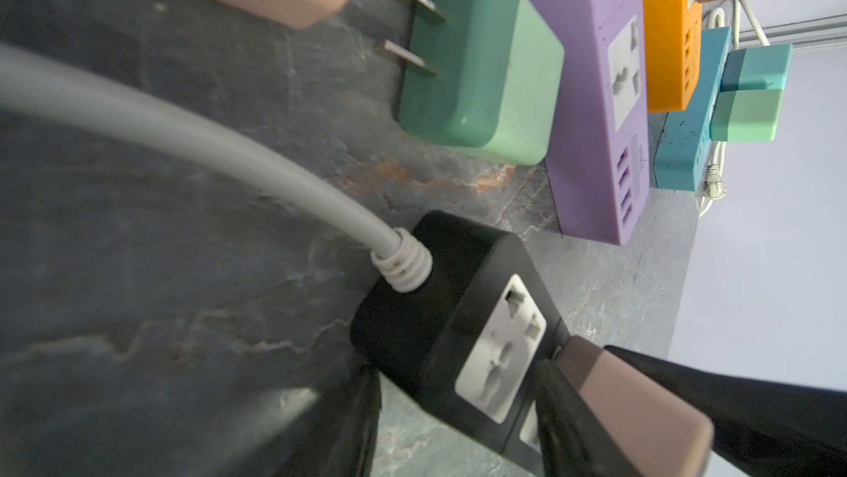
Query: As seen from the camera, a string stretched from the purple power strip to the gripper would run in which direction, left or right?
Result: left
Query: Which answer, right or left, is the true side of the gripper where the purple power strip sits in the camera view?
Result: right
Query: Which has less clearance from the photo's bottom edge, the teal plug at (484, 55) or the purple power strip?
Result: the purple power strip
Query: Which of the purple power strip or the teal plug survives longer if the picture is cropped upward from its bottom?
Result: the teal plug
